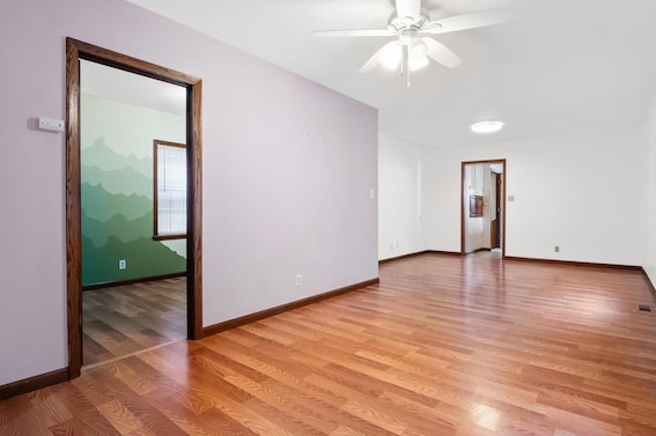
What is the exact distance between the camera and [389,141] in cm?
714

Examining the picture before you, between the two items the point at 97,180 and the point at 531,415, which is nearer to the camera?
the point at 531,415

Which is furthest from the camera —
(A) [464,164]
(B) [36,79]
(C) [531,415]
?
(A) [464,164]

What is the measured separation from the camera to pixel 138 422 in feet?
5.97

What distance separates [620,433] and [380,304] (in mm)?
2477

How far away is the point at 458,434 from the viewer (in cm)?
166

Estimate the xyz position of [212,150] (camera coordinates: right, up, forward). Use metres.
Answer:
(-1.00, 0.58, 3.04)

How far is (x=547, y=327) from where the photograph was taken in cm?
309

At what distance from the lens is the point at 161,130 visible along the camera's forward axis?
17.6 ft

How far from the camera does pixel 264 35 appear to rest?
295 centimetres

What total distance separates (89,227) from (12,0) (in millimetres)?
3305

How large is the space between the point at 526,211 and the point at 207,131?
21.4 ft

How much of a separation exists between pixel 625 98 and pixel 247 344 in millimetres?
5484

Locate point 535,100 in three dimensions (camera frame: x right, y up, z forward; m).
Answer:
(2.77, 1.58, 4.56)

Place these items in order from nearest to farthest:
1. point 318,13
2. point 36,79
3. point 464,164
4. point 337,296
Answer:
point 36,79, point 318,13, point 337,296, point 464,164

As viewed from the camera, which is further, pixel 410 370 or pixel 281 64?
pixel 281 64

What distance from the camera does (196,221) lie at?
292 centimetres

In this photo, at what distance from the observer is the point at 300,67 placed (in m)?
3.61

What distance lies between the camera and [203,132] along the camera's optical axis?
2971mm

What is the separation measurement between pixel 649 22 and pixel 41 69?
429 centimetres

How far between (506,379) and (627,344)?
1350 millimetres

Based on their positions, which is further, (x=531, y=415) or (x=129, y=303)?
(x=129, y=303)

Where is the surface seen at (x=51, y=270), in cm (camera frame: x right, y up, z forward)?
(-171, -32, 222)
